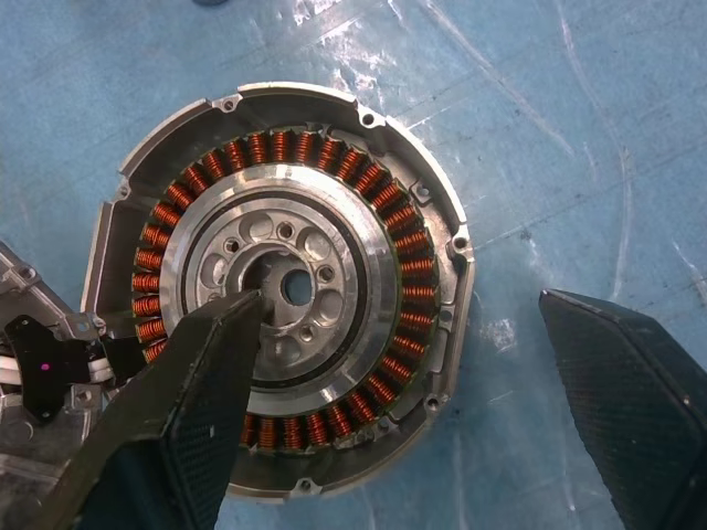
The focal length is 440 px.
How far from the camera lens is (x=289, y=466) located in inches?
4.14

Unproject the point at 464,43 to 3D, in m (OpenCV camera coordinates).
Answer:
(0.031, -0.065, 0.124)

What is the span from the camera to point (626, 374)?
7.1cm

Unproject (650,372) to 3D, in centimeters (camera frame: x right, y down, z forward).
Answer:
(4.4, 1.6, 6.5)

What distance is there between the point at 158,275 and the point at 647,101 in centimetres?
13.8

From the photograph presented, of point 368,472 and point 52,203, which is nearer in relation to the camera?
point 368,472

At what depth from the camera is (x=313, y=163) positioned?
4.27 inches

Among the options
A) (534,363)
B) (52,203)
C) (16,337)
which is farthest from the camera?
(52,203)

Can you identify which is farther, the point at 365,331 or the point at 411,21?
the point at 411,21

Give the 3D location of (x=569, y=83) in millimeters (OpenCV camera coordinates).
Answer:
(59, -51, 120)

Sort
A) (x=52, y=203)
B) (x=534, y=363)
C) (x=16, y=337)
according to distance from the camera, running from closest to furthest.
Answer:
(x=16, y=337)
(x=534, y=363)
(x=52, y=203)

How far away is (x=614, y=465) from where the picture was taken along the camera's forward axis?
2.95 inches

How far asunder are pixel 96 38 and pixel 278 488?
6.09 inches

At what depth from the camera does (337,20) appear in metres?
0.131

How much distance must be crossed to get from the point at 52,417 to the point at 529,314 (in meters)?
0.118

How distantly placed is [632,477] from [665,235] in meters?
0.073

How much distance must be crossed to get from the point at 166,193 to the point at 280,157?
1.28 inches

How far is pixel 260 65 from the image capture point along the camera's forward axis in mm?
136

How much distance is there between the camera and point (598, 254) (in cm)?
11.7

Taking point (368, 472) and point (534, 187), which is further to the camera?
point (534, 187)

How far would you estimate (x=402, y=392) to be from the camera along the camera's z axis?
4.00 inches

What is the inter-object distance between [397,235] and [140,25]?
117 millimetres

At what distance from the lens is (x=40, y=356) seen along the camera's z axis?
0.310 ft
